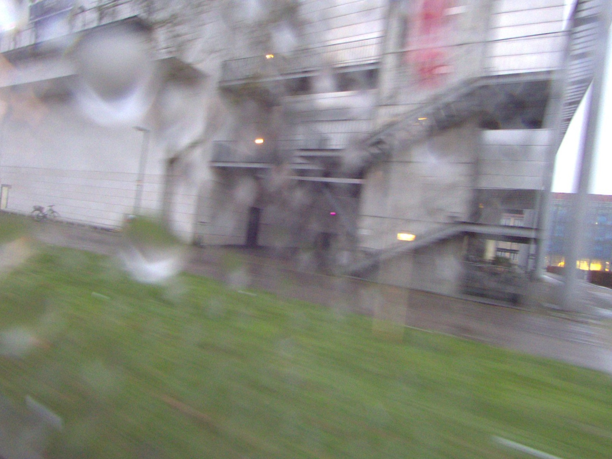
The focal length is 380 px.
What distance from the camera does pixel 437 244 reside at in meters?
13.4

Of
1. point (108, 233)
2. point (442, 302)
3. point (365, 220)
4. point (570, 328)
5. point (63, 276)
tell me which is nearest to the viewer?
point (63, 276)

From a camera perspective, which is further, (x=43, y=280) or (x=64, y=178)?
(x=64, y=178)

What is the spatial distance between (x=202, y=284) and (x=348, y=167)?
9.31 m

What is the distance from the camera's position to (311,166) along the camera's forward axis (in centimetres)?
1668

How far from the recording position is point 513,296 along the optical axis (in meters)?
14.5

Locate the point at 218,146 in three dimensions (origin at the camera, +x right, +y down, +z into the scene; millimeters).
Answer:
(-4632, -4226, 19961)

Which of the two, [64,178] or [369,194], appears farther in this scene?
[64,178]

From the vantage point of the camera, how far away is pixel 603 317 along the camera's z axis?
11.3 m

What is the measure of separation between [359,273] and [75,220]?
61.3 feet

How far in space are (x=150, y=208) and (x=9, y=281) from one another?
51.2 feet

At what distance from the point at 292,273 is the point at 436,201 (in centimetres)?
572

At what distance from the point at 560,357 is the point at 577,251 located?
22.7ft

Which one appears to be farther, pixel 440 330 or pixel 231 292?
pixel 231 292

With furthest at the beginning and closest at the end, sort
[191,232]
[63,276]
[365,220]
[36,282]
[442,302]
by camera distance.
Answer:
[191,232] > [365,220] > [442,302] > [63,276] > [36,282]

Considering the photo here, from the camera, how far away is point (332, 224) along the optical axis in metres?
34.2

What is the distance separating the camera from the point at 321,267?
15602 mm

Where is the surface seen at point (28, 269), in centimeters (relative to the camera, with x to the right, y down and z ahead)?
(-507, 70, 665)

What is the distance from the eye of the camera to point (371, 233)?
14611mm

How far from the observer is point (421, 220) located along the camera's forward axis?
45.6ft

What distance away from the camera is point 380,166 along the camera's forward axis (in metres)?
14.7

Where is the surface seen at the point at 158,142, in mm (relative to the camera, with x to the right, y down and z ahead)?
(-8159, -4664, 20635)

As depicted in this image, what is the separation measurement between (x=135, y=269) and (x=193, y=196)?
11.2m
